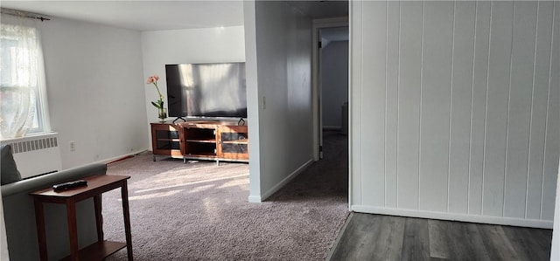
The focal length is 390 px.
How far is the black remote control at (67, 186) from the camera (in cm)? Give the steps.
Opposite edges: (53, 189), (87, 181)
Physical size across the view ≈ 19.1 cm
Size in the image = √((87 - 53)² + (189 - 181)²) = 35 px
Distance = focal length × physical size / size in the image = 390 × 19.1 / 35 = 212.8 cm
